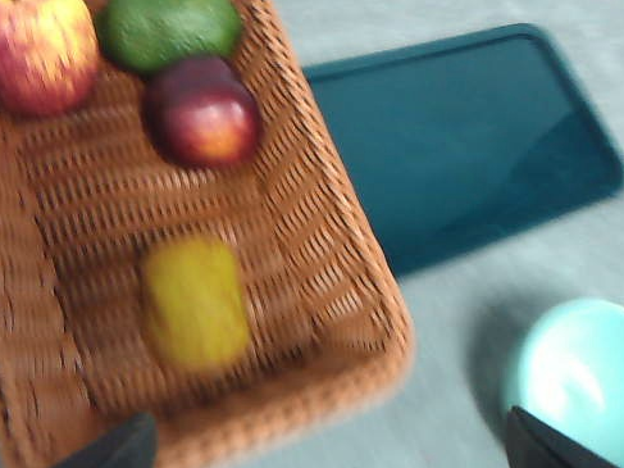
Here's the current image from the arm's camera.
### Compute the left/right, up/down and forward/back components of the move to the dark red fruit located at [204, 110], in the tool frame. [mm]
left 69 mm, up 50 mm, forward 219 mm

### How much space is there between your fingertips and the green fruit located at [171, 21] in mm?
285 mm

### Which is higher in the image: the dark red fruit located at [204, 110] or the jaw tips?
the dark red fruit located at [204, 110]

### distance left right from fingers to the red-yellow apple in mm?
left 152 mm

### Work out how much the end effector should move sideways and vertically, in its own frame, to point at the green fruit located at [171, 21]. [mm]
left 91 mm, up 96 mm

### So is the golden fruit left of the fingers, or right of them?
left

